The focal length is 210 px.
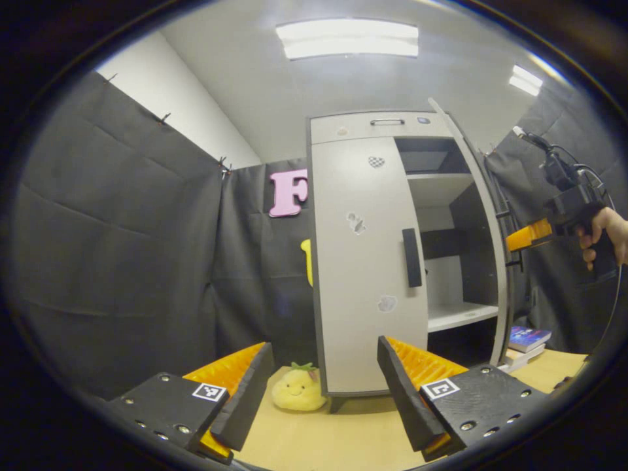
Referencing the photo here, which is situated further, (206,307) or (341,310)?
(206,307)

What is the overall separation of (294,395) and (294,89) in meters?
2.531

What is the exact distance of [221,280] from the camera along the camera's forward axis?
1.037m

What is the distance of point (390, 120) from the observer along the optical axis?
0.558 metres

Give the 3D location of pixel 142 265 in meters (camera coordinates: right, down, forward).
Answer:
(-0.704, 0.132, 0.636)

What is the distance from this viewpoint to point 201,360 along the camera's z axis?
0.762 m

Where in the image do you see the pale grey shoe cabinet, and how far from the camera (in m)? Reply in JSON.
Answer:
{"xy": [373, 124], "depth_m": 0.580}

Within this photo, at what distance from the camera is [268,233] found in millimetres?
1104

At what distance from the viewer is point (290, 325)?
984mm

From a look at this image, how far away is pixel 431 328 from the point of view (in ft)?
1.396

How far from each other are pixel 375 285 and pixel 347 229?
17.0 centimetres

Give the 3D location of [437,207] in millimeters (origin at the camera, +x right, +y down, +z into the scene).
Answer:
(509, -133, 748)

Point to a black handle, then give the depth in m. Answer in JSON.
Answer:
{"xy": [411, 257], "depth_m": 0.427}

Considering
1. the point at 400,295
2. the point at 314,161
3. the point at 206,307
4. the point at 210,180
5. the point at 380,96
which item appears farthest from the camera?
the point at 380,96

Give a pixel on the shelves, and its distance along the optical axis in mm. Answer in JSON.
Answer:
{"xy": [460, 316], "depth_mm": 455}

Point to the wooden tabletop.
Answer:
[330, 438]

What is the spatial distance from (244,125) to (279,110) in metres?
0.505

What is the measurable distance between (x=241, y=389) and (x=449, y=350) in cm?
77.0

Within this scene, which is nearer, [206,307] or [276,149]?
[206,307]

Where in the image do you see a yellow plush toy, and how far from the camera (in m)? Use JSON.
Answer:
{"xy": [297, 391], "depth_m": 0.496}

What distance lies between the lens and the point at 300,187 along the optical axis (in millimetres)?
1156

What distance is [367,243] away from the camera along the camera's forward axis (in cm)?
48.9
